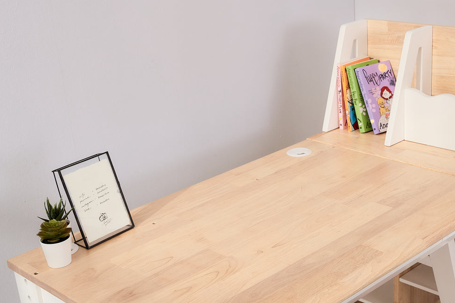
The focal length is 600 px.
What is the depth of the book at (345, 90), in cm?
201.2
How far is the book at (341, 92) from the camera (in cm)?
203.5
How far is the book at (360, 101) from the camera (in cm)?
198.5
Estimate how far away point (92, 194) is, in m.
1.360
